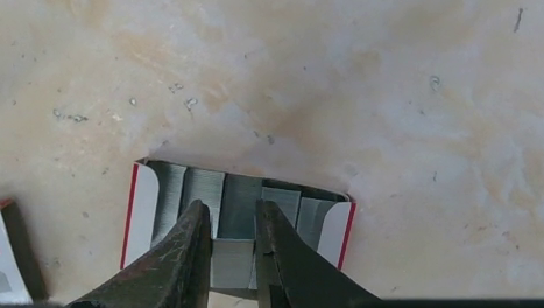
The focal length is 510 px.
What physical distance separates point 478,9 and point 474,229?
0.07 meters

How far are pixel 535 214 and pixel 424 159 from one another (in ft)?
0.14

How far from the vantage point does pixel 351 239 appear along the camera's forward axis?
0.17 metres

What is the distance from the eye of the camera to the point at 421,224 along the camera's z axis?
17.3 centimetres

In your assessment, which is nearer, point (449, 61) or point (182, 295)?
point (182, 295)

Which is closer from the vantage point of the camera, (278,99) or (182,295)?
(182,295)

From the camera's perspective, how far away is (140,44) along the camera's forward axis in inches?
6.24

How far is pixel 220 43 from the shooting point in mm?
159

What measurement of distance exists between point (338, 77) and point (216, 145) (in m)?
0.04

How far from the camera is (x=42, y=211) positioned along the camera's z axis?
0.17 m

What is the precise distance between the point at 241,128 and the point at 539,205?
0.338 ft

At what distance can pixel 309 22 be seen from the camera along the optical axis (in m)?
0.16

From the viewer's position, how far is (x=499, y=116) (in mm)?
165

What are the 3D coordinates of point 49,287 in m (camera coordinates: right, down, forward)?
(-0.080, 0.048, 0.178)

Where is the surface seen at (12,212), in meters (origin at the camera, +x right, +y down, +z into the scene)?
(-0.088, 0.020, 0.167)

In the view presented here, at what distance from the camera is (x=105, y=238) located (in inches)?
6.85

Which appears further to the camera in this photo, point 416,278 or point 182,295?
point 416,278

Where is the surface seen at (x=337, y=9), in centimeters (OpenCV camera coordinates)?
(2.0, -4.5, 15.6)

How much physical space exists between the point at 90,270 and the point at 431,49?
0.14m

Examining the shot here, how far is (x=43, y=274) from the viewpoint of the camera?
0.581 feet

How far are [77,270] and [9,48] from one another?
7.9cm
